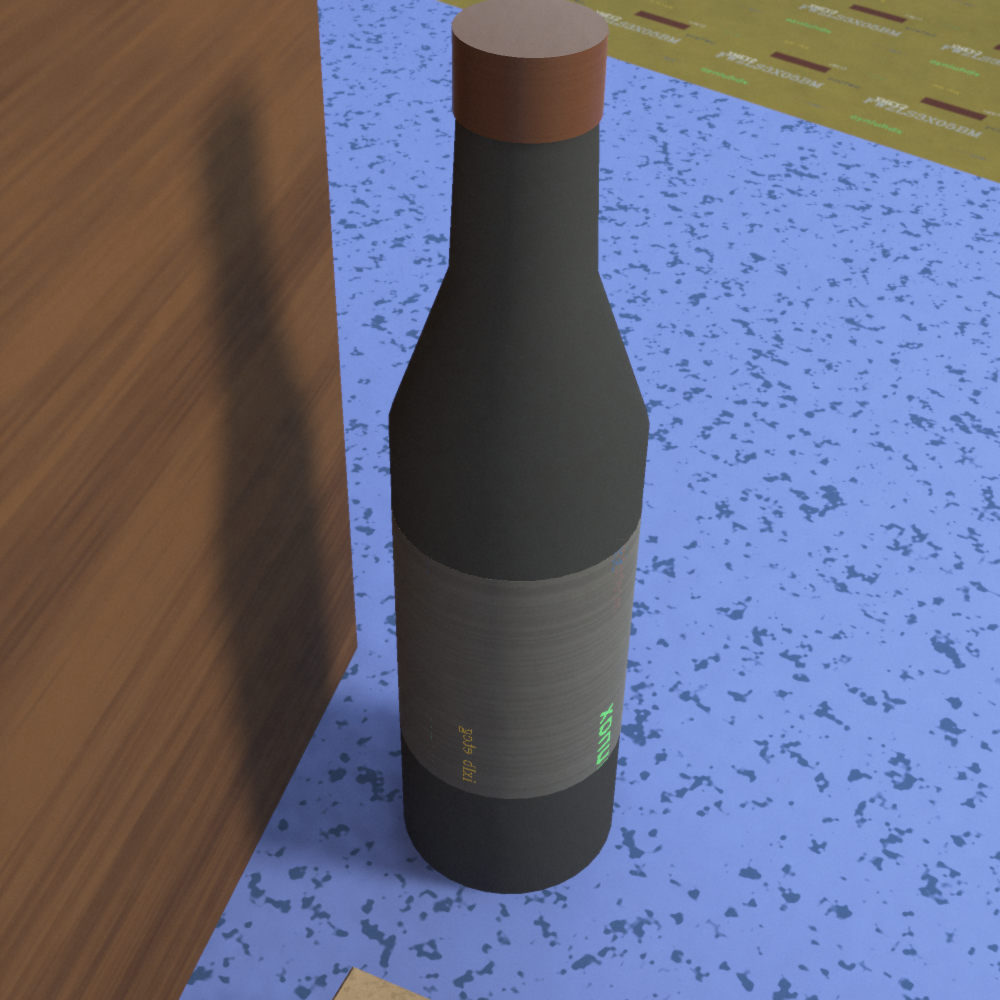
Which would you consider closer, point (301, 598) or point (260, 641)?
point (260, 641)

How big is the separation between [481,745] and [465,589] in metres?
0.051

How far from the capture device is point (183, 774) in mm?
362

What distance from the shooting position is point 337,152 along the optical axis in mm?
753

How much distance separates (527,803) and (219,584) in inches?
3.85

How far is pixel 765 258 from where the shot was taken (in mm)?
679

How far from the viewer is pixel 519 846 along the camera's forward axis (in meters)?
0.401

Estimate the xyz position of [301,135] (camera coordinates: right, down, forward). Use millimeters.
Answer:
(-47, -86, 359)

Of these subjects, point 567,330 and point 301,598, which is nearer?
point 567,330

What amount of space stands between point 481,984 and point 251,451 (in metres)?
0.149

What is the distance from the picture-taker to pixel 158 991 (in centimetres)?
37.3

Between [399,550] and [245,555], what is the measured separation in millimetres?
42

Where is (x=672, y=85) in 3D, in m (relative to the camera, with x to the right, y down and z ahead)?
(0.093, -0.223, 0.819)

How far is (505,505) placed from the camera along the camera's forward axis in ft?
1.074

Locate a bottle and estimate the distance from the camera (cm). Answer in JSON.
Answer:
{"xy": [517, 474], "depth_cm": 32.4}

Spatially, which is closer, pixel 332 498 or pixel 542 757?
pixel 542 757

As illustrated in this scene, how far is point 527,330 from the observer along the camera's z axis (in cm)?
31.4

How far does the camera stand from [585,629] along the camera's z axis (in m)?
0.357
